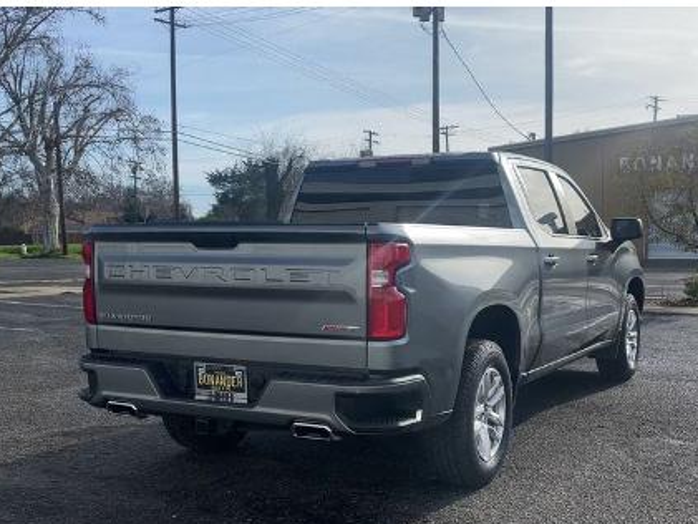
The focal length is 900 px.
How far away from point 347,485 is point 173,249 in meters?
1.63

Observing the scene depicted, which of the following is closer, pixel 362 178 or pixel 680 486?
pixel 680 486

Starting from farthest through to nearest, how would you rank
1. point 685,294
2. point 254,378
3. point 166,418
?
point 685,294, point 166,418, point 254,378

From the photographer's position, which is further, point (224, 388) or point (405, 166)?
point (405, 166)

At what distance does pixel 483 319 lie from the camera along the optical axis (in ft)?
17.1

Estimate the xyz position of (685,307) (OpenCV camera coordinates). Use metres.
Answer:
(6.01, 0.81, 15.95)

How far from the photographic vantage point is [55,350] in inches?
421

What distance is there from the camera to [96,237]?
495 cm

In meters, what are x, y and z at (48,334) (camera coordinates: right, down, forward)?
(-4.15, 1.00, 12.41)

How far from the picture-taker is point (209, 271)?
4540mm

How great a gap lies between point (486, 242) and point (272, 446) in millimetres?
2042

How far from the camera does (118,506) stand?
466cm

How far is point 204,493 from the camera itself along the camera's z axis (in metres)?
4.89

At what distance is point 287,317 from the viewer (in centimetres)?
433

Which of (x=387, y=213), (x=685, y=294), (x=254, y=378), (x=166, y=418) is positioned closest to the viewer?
(x=254, y=378)

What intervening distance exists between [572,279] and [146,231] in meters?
3.16

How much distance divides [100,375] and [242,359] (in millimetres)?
928

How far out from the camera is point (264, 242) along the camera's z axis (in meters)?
4.38

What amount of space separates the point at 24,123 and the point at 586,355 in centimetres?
5028

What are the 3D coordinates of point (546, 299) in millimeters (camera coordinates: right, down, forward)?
(1298, 246, 5887)

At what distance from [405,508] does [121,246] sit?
205cm

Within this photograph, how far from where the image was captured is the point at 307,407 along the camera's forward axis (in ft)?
13.8
